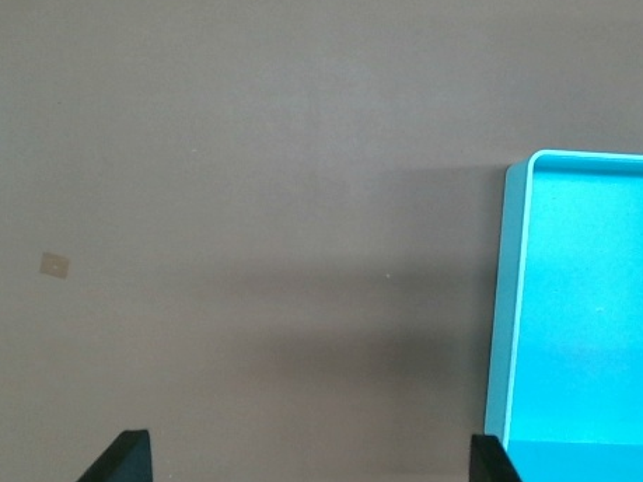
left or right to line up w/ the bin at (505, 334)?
Right!

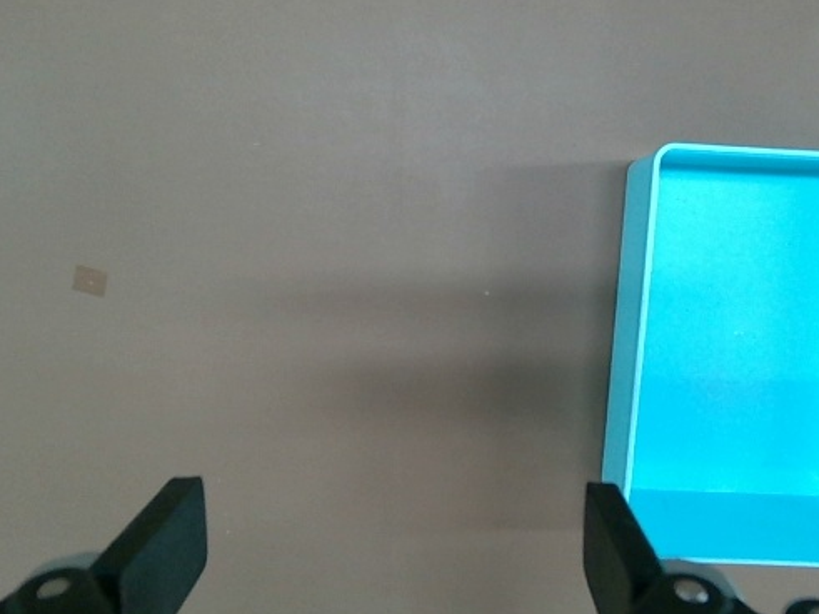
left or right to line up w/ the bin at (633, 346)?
Right!

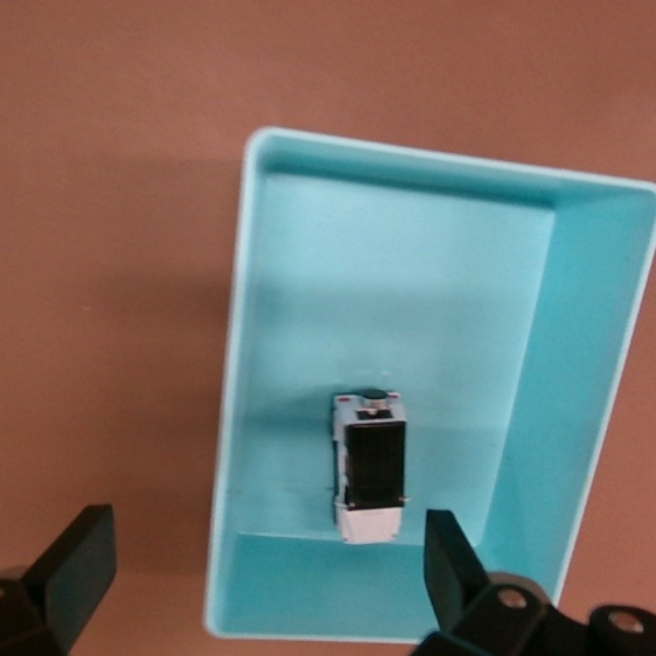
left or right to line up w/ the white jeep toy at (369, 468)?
Right!

